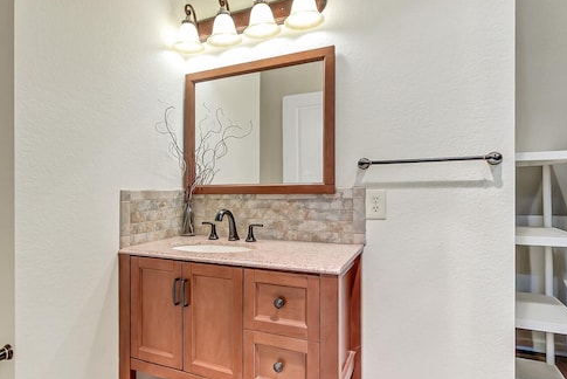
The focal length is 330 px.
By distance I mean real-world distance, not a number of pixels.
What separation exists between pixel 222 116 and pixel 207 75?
0.24 m

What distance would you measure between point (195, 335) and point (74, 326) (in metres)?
0.45

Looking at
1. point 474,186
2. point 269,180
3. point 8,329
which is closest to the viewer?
point 8,329

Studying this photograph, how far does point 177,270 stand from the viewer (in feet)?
4.07

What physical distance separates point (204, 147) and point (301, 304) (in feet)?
3.56

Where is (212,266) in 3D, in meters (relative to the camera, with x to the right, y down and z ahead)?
(-0.27, 0.29, 1.19)

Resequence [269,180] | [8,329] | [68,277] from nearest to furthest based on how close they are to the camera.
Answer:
1. [8,329]
2. [68,277]
3. [269,180]

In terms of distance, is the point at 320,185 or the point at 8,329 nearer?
the point at 8,329

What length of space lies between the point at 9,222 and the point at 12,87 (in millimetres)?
425

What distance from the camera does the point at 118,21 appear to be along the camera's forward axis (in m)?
1.39

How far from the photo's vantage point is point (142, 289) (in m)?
1.31

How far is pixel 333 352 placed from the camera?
1027mm

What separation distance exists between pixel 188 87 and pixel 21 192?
3.58ft

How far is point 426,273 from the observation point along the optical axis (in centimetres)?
141

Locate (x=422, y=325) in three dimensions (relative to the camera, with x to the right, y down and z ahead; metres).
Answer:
(0.57, 0.57, 1.40)

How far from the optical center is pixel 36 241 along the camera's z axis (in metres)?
1.00

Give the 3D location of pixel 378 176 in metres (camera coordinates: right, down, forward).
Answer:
(0.41, -0.06, 1.49)

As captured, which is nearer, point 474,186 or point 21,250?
point 21,250

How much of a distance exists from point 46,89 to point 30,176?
308mm

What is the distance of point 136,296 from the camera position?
1.31 meters

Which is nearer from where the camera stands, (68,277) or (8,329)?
(8,329)

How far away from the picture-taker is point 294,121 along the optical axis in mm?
1657

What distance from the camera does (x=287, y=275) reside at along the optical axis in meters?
1.10
